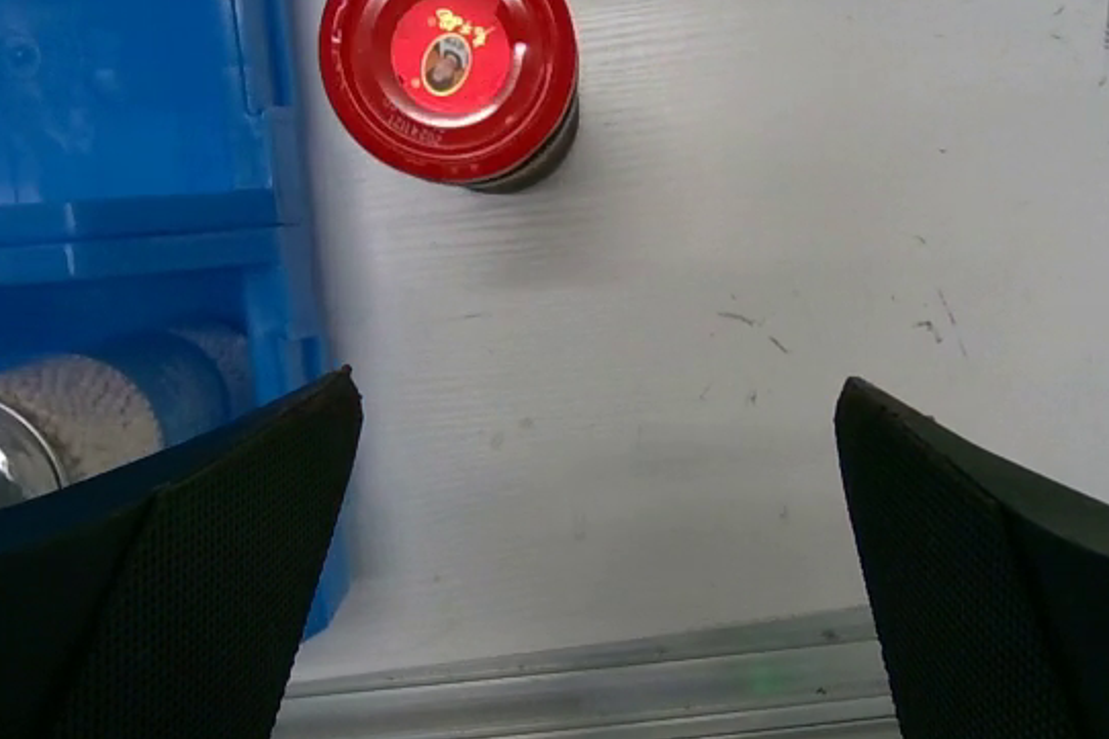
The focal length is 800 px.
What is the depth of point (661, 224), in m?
0.344
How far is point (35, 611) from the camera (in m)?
0.070
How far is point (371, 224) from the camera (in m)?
0.336
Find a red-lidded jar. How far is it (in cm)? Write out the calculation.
Pixel: (449, 48)
Edges: (320, 56), (575, 56)
Span in pixels = 575 - 320 = 255 px
True span: about 6.5 cm
Depth = focal length * true span / span in pixels = 800 * 6.5 / 255 = 20.4 cm
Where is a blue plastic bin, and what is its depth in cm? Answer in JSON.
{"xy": [144, 201], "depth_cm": 24.1}
